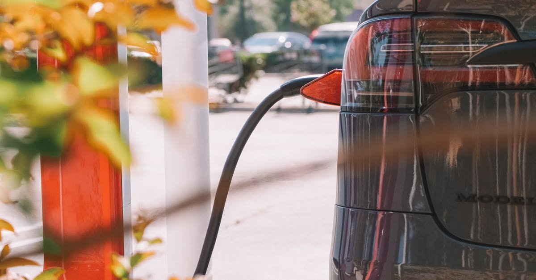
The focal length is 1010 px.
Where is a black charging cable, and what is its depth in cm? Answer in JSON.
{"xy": [232, 161], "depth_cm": 319.9}
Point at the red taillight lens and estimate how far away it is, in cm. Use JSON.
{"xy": [379, 68], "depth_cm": 241.8}
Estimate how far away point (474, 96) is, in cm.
231.7
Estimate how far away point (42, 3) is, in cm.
147.6
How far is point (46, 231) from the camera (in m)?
1.590
